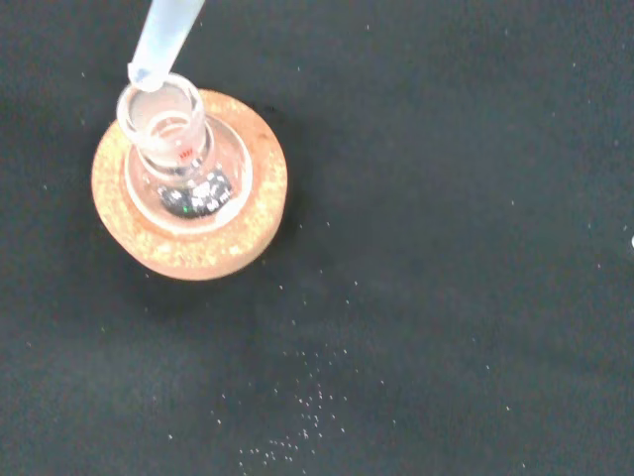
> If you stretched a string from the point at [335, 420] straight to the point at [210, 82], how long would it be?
approximately 16.6 centimetres
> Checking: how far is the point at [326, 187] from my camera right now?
approximately 28.5 centimetres
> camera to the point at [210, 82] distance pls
approximately 29.0 centimetres
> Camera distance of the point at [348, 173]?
approximately 28.8 centimetres
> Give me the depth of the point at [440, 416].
approximately 26.6 centimetres
